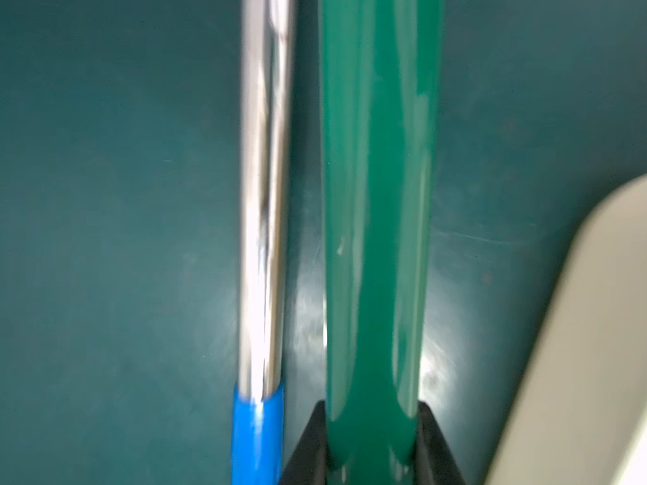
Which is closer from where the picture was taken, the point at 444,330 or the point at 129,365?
the point at 444,330

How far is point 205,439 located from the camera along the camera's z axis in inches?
8.02

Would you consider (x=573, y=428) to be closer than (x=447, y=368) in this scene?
Yes

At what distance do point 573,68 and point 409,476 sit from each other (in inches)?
6.73

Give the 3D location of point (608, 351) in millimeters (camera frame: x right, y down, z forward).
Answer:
(111, 40, 109)

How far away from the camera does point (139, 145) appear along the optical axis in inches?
6.55

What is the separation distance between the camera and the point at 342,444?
2.77 inches

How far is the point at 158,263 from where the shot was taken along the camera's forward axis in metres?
0.179

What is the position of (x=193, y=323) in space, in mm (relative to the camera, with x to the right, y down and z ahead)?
(-69, 42, 186)

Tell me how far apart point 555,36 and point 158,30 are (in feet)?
0.587

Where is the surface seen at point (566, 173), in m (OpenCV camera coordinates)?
(0.122, -0.033, 0.143)

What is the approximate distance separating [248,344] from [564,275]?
16.4 cm

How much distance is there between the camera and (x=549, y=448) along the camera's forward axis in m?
0.131

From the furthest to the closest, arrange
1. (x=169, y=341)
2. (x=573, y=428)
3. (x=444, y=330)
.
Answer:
(x=169, y=341) > (x=444, y=330) > (x=573, y=428)

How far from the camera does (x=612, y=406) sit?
4.03 inches

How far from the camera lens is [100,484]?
0.220 metres

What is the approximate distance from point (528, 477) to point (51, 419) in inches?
10.46

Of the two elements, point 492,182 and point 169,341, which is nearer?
point 492,182

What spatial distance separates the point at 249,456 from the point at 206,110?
163 millimetres

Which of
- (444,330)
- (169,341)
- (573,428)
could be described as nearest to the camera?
(573,428)

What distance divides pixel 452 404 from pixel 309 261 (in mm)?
117

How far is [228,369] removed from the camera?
190 millimetres

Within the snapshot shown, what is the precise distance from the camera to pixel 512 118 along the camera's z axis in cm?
14.1
